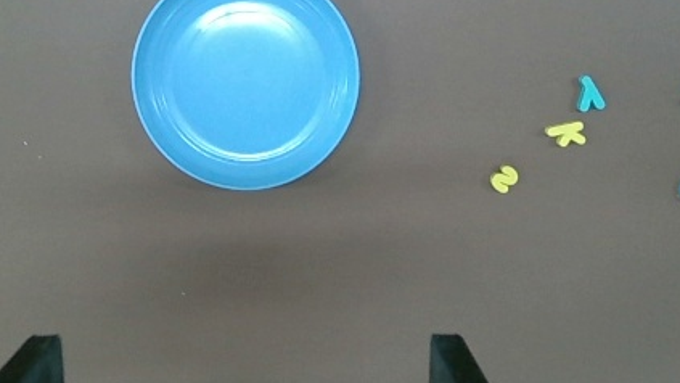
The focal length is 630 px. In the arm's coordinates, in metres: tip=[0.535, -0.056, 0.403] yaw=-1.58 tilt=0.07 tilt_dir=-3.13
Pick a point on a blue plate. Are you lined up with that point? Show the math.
Blue plate: at (246, 76)
Going straight down, the gripper lands at: (275, 112)
Offset right in the picture ≈ -0.025 m
Offset up in the picture ≈ 0.033 m
Picture right, in the arm's axes = (cos(yaw), sin(yaw)) = (cos(-1.58), sin(-1.58)) = (-0.009, -1.000)
Picture up, in the arm's axes = (-sin(yaw), cos(yaw)) = (1.000, -0.009)
Move = offset right × picture right + offset up × picture up = -0.025 × (-0.009, -1.000) + 0.033 × (1.000, -0.009) = (0.033, 0.025) m
Target = tip + move = (0.535, -0.056) + (0.033, 0.025) = (0.568, -0.031) m
Distance to move = √(0.033² + 0.025²) = 0.041 m
Lined up (within 0.02 m)? 0.041 ≥ 0.02, so no
